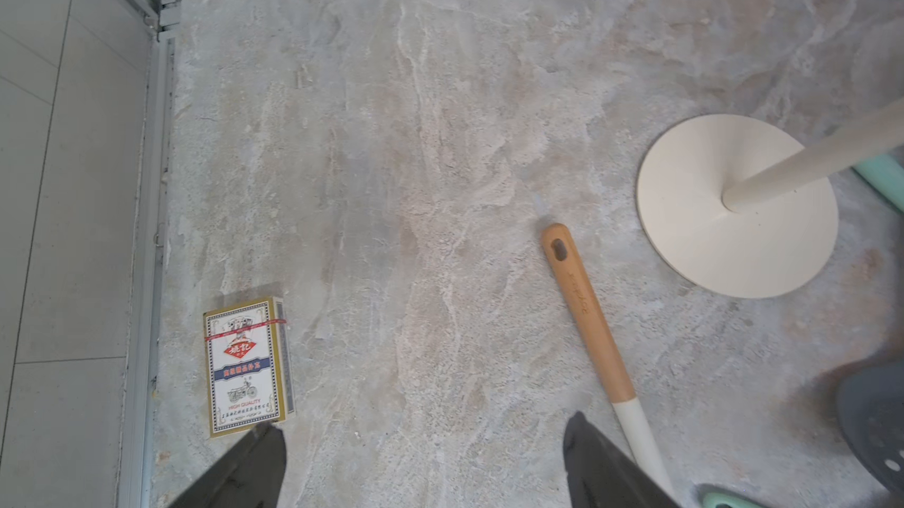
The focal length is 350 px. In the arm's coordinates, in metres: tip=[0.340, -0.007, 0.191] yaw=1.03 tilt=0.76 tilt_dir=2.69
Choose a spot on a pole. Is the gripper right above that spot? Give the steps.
Pole: at (846, 149)
Spot straight below the gripper: (448, 377)
Gap right in the picture ≈ 0.211 m
Gap up in the picture ≈ 0.111 m
Picture right, in the arm's axes = (cos(yaw), sin(yaw)) = (cos(1.03), sin(1.03)) = (0.515, 0.857)
Picture up, in the arm's axes = (-sin(yaw), cos(yaw)) = (-0.857, 0.515)
Move = gap right × picture right + gap up × picture up = 0.211 × (0.515, 0.857) + 0.111 × (-0.857, 0.515) = (0.014, 0.238) m
New position = tip + move = (0.340, -0.007) + (0.014, 0.238) = (0.354, 0.231) m
Distance to move = √(0.014² + 0.238²) = 0.238 m
Lined up (within 0.02 m)? 0.238 ≥ 0.02, so no
